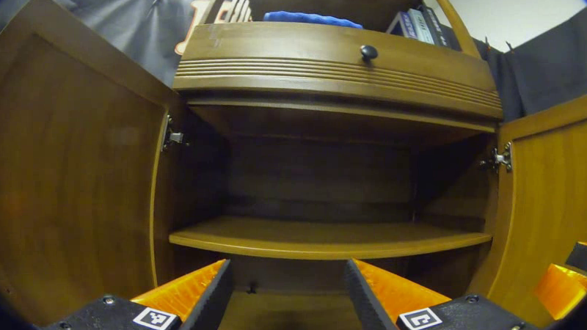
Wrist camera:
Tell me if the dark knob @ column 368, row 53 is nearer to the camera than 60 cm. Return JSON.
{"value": true}

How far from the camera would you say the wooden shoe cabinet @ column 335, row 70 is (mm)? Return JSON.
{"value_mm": 283}

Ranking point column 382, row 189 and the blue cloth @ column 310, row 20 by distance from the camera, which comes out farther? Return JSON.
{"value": "point column 382, row 189"}

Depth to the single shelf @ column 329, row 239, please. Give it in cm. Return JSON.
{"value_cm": 36.7}

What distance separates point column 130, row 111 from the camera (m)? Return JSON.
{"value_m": 0.195}

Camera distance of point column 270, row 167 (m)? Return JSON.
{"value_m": 0.608}

